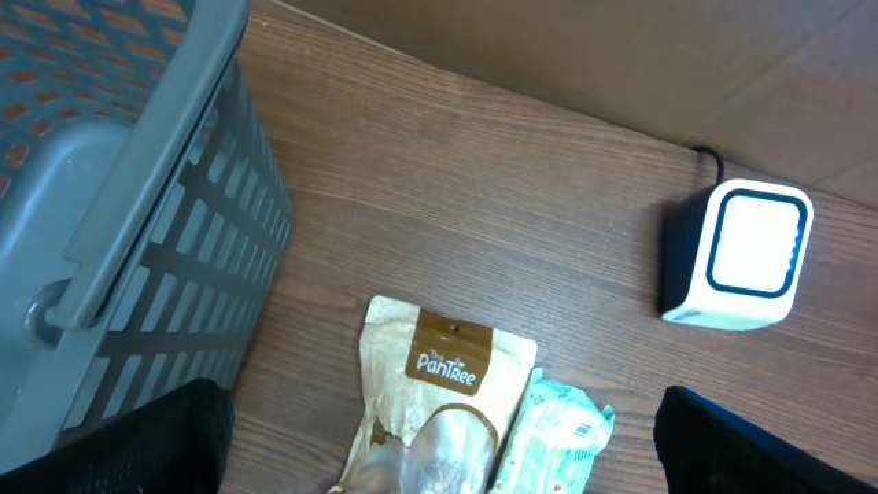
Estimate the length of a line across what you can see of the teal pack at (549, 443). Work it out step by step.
Real size ≈ 7.5 cm
Endpoints: (511, 429), (592, 459)
Size in the image = √((592 − 511)² + (459 − 429)²) = 86 px
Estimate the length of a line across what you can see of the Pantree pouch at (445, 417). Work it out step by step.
Real size ≈ 12.2 cm
Endpoints: (363, 396), (504, 433)
Size in the image = √((504 − 363)² + (433 − 396)²) = 146 px
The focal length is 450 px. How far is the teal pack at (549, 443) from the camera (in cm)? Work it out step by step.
Depth = focal length × real size ÷ size in the image = 450 × 7.5 ÷ 86 = 39.2 cm
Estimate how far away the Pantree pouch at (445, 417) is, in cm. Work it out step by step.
Depth = focal length × real size ÷ size in the image = 450 × 12.2 ÷ 146 = 37.6 cm
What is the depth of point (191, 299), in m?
0.237
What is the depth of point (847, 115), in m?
0.361
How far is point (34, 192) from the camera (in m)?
0.390
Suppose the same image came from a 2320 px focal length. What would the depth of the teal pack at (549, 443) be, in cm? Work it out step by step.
Depth = focal length × real size ÷ size in the image = 2320 × 7.5 ÷ 86 = 202.3 cm
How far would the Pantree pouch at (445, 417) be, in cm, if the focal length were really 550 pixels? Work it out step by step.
Depth = focal length × real size ÷ size in the image = 550 × 12.2 ÷ 146 = 46.0 cm
